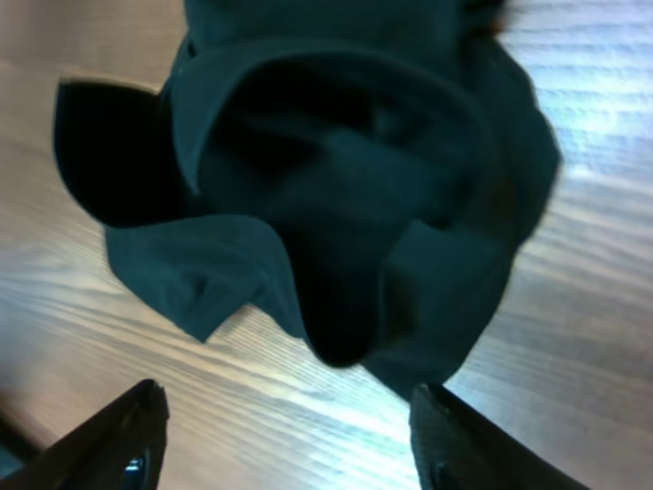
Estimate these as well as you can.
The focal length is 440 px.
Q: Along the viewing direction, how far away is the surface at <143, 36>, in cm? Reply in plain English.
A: The surface at <143, 36> appears at a camera distance of 30.8 centimetres.
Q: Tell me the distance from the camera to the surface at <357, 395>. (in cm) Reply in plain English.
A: Measured from the camera, the surface at <357, 395> is 26.9 centimetres away.
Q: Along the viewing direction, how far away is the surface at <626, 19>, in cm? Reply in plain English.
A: The depth of the surface at <626, 19> is 19.5 centimetres.
